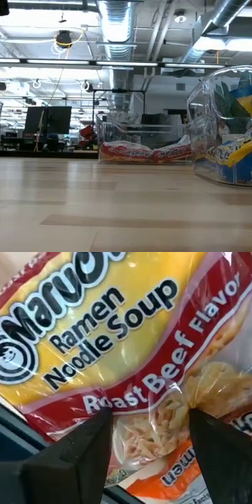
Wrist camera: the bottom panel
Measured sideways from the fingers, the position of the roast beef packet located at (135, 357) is 0.9 centimetres left.
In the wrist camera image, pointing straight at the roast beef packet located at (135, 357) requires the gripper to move up.
